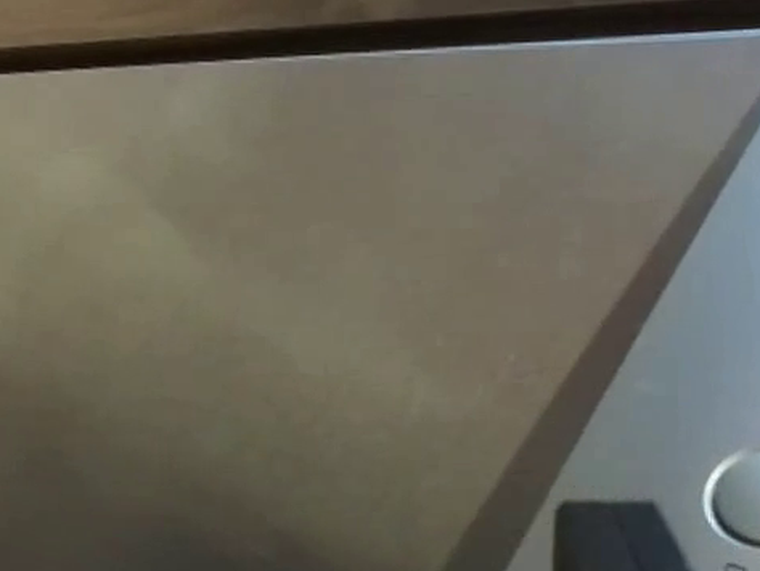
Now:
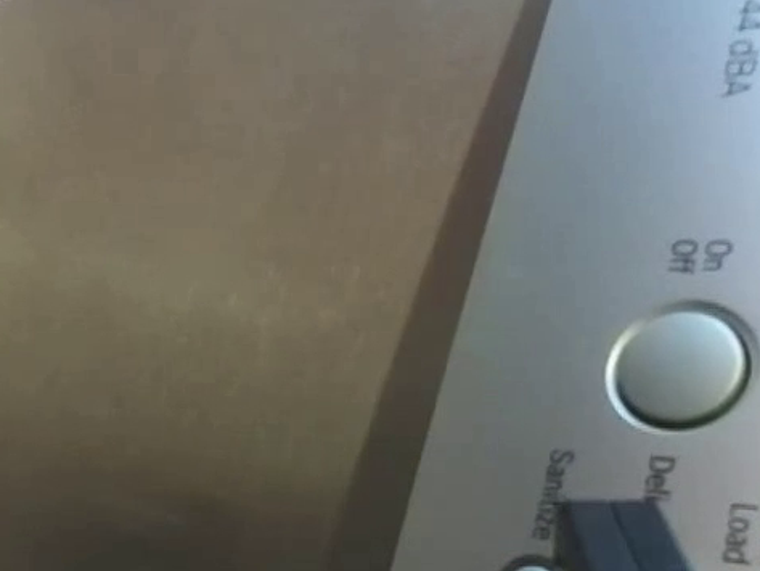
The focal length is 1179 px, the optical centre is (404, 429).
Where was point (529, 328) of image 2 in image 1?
[648, 436]
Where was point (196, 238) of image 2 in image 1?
[376, 298]
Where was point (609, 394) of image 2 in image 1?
[704, 505]
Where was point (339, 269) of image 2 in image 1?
[494, 351]
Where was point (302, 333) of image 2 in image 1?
[449, 398]
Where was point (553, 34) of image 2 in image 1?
[726, 198]
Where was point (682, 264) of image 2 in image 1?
out of view
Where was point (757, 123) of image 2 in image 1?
out of view
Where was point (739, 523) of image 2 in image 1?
out of view
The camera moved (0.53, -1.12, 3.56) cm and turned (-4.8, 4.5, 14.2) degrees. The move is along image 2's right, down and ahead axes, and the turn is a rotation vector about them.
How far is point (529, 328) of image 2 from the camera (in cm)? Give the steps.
In image 1: (648, 436)
Lens distortion: small
Corrected for the turn = (648, 436) rotated by (4.8, -4.5, -14.2) degrees = (537, 290)
Disparity in y = 290 − 328 = -38 px
Pixels from centre = 290 − 429 = -139 px
Depth = (focal length × move down − pixels from centre × move ahead) ÷ disparity = (1179 × (-1.12) − (-139) × 3.56) ÷ (-38) = (-1320.48 − (-494.84)) ÷ (-38) = -825.64 ÷ (-38) = 21.7 cm
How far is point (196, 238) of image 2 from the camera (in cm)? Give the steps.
In image 1: (376, 298)
Lens distortion: small
Corrected for the turn = (376, 298) rotated by (4.8, -4.5, -14.2) degrees = (239, 219)
Disparity in x = 239 − 196 = 43 px
Pixels from centre = 239 − 404 = -165 px
Depth = (focal length × move right − pixels from centre × move ahead) ÷ disparity = (1179 × 0.53 − (-165) × 3.56) ÷ 43 = (624.87 − (-587.4)) ÷ 43 = 1212.27 ÷ 43 = 28.2 cm
